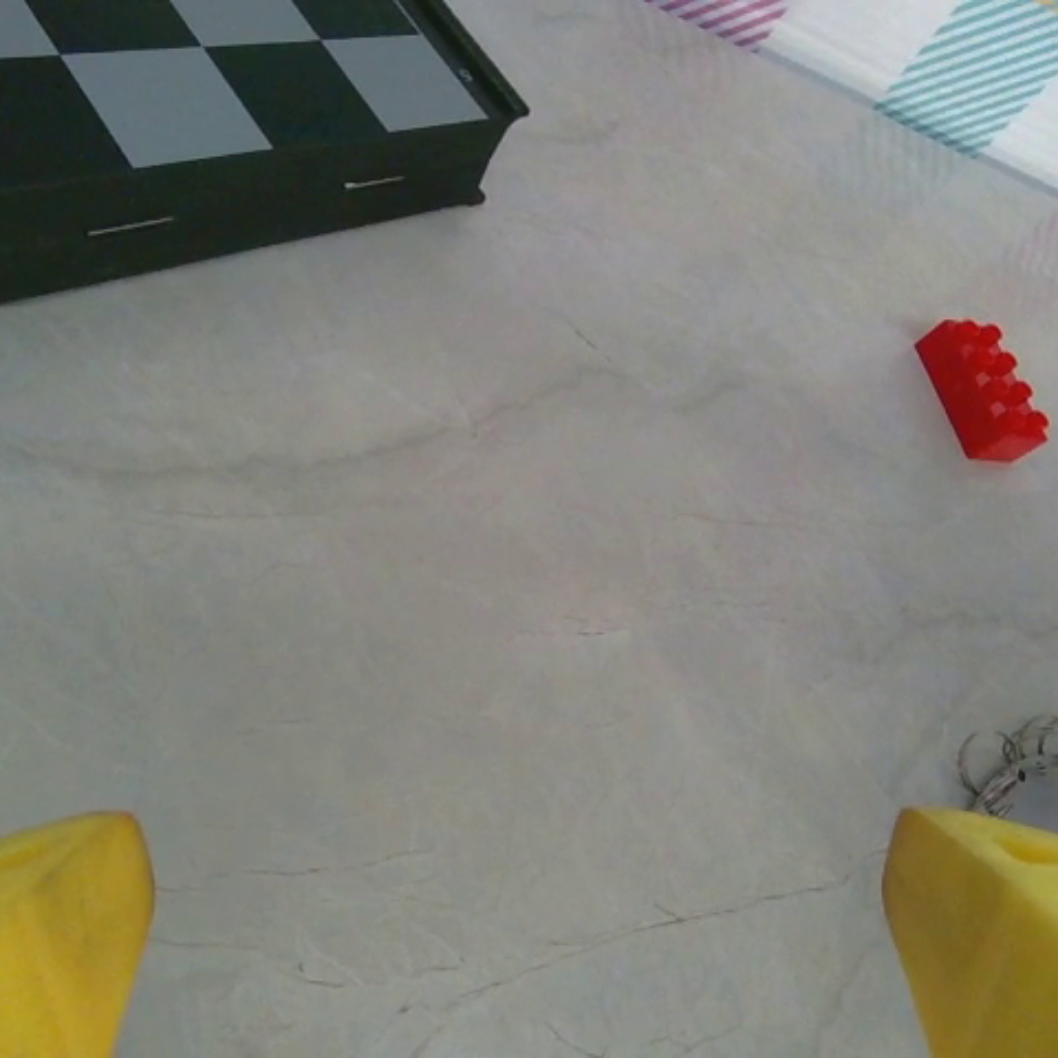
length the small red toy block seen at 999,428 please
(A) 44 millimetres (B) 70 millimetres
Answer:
B
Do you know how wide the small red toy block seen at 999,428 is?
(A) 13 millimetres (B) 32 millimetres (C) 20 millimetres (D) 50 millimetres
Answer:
B
